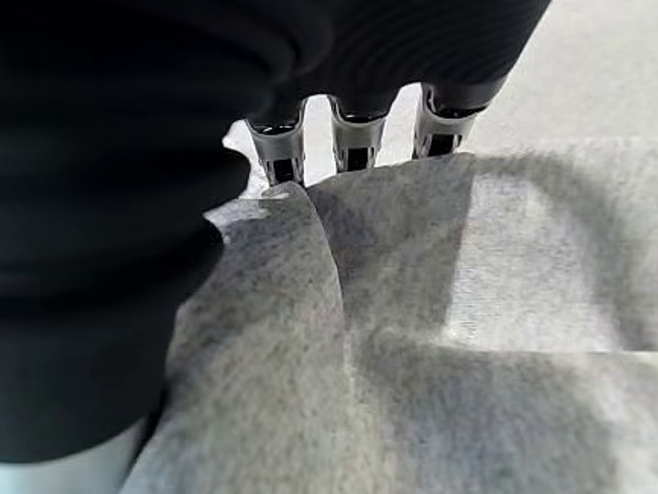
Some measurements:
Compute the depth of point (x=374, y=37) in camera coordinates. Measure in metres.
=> It's about 0.083 metres away.
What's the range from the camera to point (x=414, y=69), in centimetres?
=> That's 9.6 centimetres.
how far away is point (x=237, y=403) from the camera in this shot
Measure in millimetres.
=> Approximately 86 millimetres.
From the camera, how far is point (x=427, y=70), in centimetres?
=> Somewhere near 9.8 centimetres.
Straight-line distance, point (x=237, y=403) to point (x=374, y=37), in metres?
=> Somewhere around 0.069 metres.
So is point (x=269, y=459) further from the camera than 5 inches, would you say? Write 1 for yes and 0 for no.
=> 0
